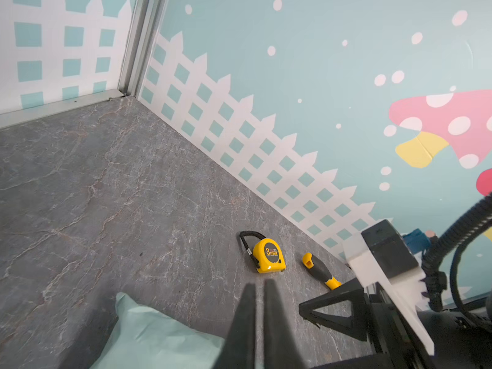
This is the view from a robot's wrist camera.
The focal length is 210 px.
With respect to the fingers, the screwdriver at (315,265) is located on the right.
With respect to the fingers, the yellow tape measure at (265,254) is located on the right.
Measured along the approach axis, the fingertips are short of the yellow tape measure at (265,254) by 21 cm.
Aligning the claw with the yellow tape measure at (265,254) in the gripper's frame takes 2 cm right and 19 cm down.
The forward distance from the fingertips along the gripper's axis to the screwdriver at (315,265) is 24 cm.
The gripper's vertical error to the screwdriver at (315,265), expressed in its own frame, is 25 cm down.
